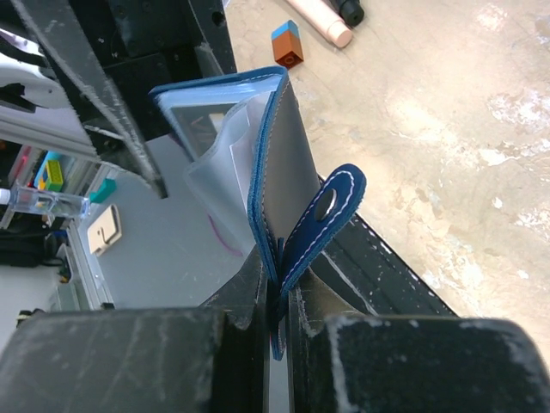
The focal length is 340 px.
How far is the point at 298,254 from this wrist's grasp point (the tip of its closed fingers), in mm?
57

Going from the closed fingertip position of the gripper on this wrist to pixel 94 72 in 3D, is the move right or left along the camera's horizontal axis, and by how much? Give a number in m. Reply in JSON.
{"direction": "left", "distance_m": 0.089}

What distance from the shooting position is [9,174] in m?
1.348

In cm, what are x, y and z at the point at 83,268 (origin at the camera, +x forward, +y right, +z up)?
(81.4, -48.1, -13.7)

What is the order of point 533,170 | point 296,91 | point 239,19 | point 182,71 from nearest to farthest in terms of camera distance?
point 182,71 → point 533,170 → point 296,91 → point 239,19

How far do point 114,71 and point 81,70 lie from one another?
0.118 ft

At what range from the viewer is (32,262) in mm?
2507

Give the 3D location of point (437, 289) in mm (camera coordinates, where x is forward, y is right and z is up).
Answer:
(352, 164, -81)

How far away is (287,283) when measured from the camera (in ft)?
0.311

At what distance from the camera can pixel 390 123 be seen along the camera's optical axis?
0.407 meters

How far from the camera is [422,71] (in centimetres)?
39.2

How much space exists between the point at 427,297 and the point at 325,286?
0.993ft

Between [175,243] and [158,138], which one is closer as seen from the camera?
[175,243]

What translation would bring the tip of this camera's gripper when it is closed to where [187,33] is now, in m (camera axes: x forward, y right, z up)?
(0.052, -0.055, 0.125)

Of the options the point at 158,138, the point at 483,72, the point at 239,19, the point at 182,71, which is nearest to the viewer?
the point at 182,71

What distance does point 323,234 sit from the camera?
0.085 metres

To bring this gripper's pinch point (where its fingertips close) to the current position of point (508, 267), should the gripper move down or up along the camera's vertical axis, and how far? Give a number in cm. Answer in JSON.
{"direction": "down", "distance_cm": 3.5}

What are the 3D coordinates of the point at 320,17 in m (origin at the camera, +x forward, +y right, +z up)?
(0.456, 0.052, 0.264)

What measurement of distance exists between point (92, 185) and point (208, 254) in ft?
1.584

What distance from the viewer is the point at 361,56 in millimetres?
444

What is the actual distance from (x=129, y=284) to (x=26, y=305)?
222.4cm

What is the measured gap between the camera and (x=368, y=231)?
405 millimetres

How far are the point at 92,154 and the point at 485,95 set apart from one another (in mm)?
717

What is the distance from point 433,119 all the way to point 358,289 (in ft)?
0.697

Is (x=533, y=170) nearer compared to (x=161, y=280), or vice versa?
(x=533, y=170)

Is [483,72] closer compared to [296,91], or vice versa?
[483,72]

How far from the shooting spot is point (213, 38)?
18.4cm
